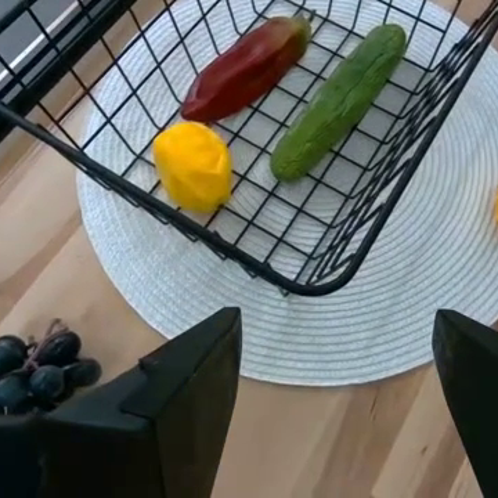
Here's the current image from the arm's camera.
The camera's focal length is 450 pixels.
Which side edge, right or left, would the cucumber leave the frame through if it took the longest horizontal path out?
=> Left
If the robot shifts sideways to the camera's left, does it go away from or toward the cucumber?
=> Away from
